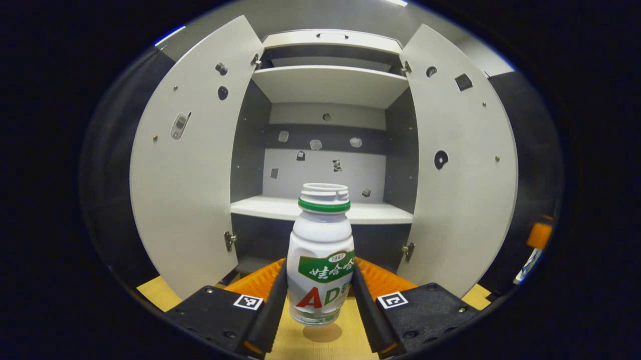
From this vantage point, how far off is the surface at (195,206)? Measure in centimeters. 23.3
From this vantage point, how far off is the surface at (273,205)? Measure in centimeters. 43.3
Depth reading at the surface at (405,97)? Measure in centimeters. 40.5
